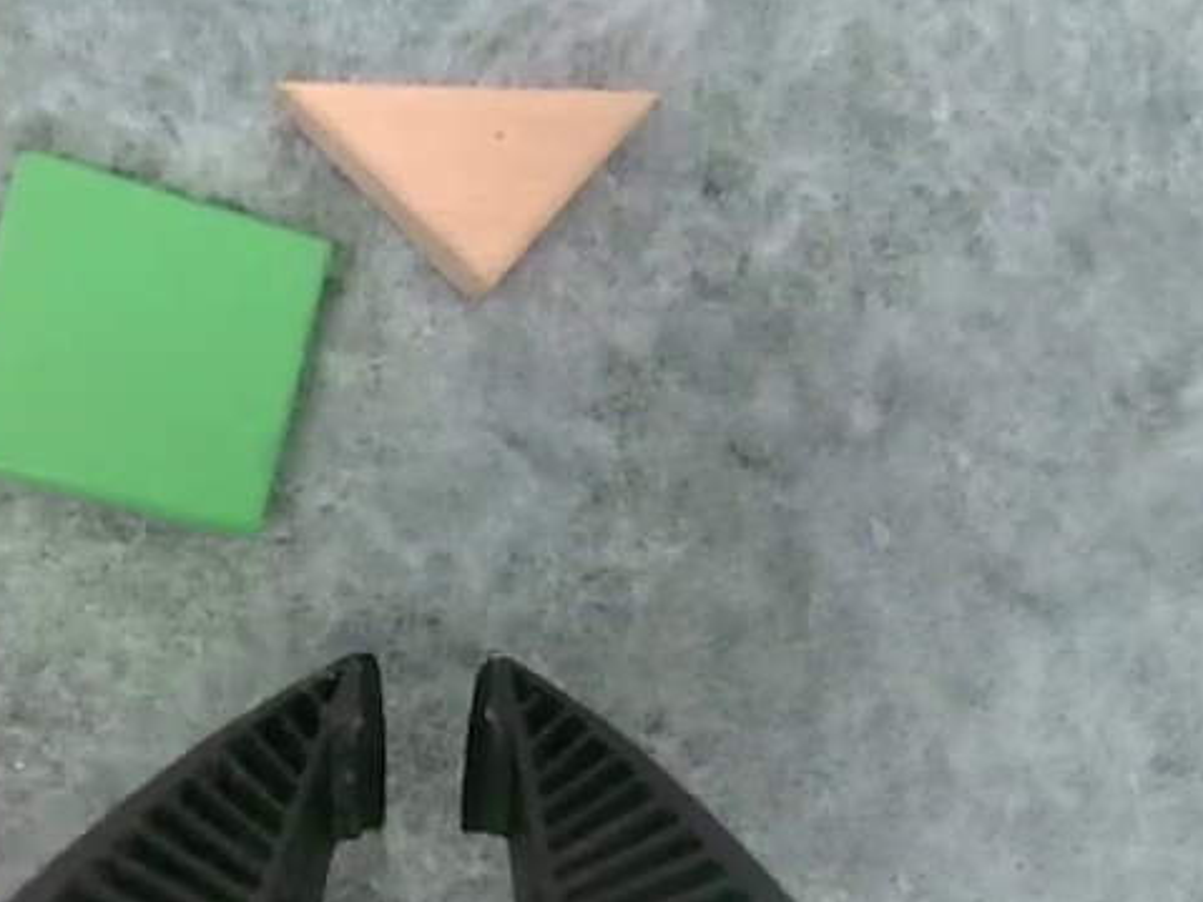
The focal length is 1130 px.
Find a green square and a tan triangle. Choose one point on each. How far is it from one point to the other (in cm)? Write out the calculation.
Green square: pixel (141, 317), depth ~ 12.1 cm
Tan triangle: pixel (473, 167), depth ~ 13.2 cm
Gap in the image plane ~ 4.0 cm
Depth gap = 13.2 - 12.1 = 1.1 cm
Total distance = sqrt(gap in the image plane**2 + depth gap**2) = sqrt(4.0**2 + 1.1**2) = 4.1 cm
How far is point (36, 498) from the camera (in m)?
0.125
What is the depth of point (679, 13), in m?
0.148
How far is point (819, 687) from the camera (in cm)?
14.8
